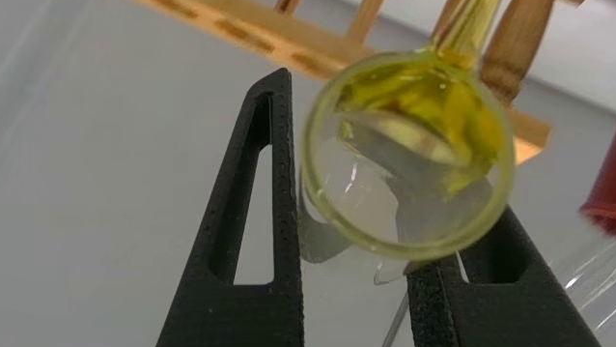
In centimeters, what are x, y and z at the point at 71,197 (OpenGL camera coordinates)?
(-16.4, -1.6, -43.0)

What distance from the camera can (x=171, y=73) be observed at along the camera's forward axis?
427mm

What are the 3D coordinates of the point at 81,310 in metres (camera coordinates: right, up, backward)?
(-0.153, -0.092, -0.426)

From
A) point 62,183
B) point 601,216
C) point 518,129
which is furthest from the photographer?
point 62,183

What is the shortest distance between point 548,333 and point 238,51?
36.8 cm

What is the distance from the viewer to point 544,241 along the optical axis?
0.400m

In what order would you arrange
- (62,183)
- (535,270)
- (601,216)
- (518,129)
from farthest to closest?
(62,183) > (601,216) > (518,129) > (535,270)

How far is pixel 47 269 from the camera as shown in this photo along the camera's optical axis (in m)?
0.430

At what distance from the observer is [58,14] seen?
43.8cm

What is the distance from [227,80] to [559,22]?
21.4 centimetres

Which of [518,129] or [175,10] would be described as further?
[175,10]

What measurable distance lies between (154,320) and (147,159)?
10.7 centimetres

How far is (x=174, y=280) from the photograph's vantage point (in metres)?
0.420

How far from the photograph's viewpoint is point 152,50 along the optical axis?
429 millimetres

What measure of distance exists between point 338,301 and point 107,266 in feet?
0.515

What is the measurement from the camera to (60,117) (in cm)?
43.4

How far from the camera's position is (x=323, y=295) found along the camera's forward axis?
1.341ft

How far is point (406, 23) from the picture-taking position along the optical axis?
0.408 metres

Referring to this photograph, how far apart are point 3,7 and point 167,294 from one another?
0.242 m

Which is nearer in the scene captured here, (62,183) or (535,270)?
(535,270)

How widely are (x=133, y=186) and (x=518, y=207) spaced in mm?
254

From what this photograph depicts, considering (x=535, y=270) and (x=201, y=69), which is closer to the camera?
(x=535, y=270)

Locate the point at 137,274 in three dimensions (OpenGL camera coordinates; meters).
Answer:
(-0.115, -0.067, -0.423)
